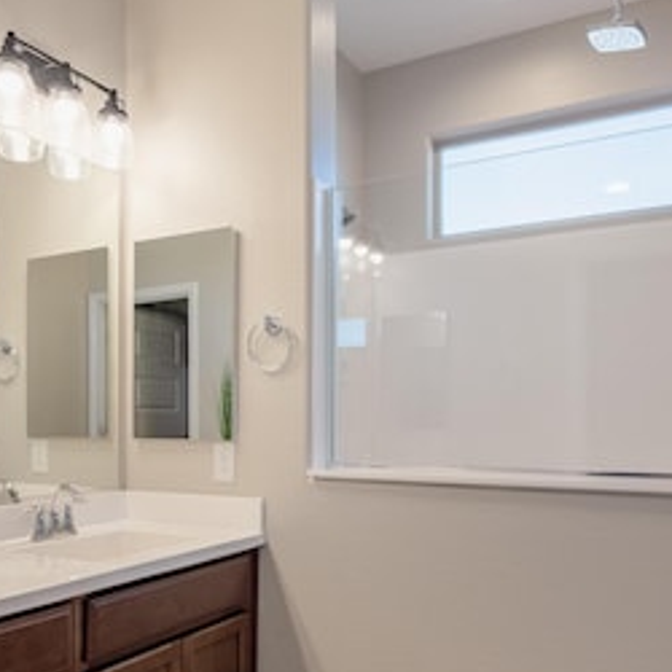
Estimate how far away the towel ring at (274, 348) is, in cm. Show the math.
Opposite edges: (271, 313), (271, 375)
Physical span ≈ 18.9 cm
Span in the image = 375 − 313 = 62 px
Focal length ≈ 740 px
Distance from the camera = focal length × physical span ÷ span in the image = 740 × 18.9 ÷ 62 = 225.6 cm
